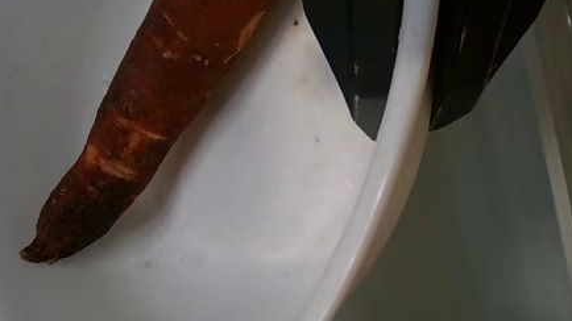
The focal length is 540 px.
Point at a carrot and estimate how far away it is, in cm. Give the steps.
Location: (158, 76)
Opposite edges: (123, 60), (205, 102)
Apparent size = sqrt((205 - 123)**2 + (102 - 60)**2) = 92 px
Real size ~ 2.1 cm
Distance from the camera = focal length * real size / apparent size = 540 * 2.1 / 92 = 12.3 cm
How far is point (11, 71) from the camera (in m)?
0.166
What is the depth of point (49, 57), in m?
0.169
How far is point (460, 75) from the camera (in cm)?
7.3
